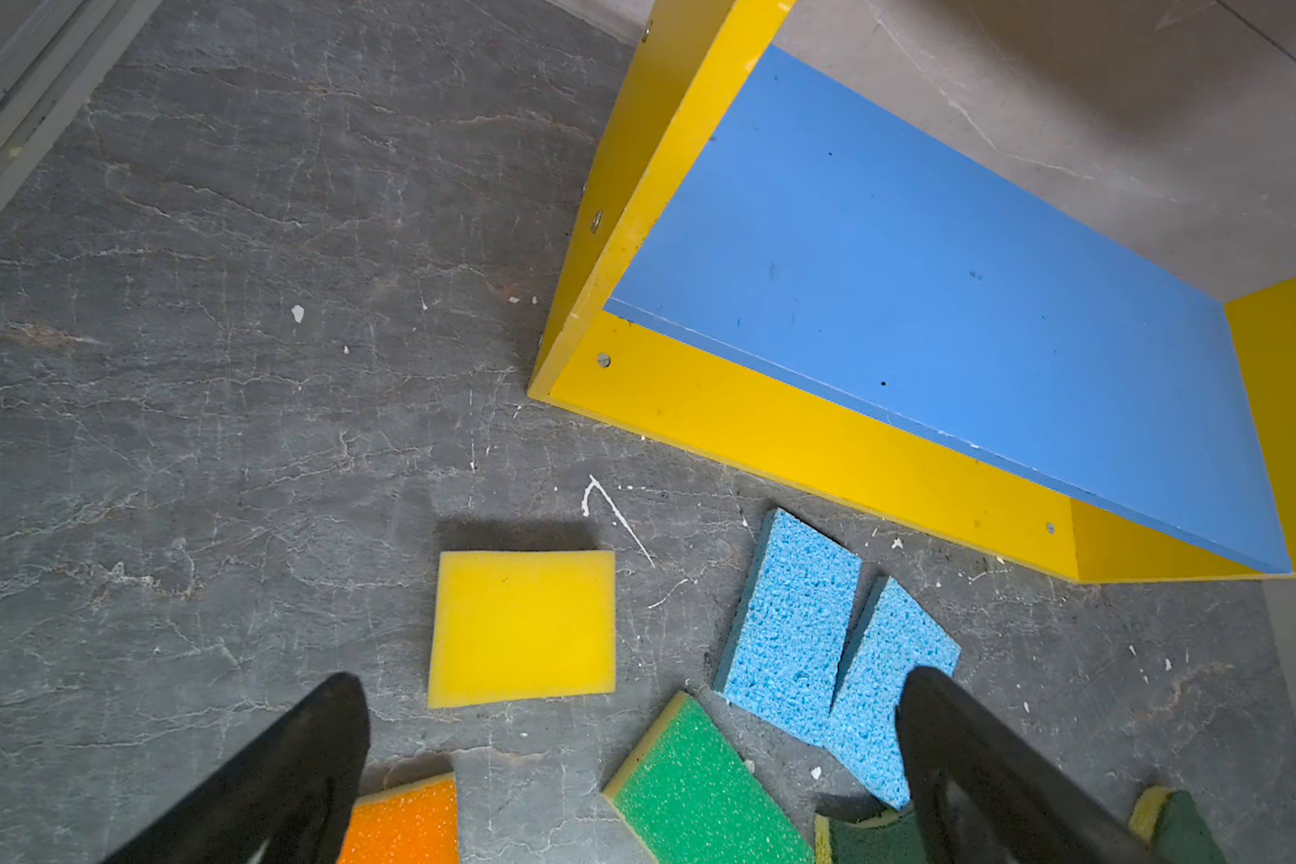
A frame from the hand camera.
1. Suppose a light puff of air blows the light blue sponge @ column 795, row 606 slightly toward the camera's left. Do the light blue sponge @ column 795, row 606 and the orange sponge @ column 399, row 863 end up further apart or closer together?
Closer together
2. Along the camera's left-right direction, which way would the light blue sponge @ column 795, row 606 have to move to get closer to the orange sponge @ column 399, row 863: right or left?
Left
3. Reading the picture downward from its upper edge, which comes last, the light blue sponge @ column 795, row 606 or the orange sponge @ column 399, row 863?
The orange sponge
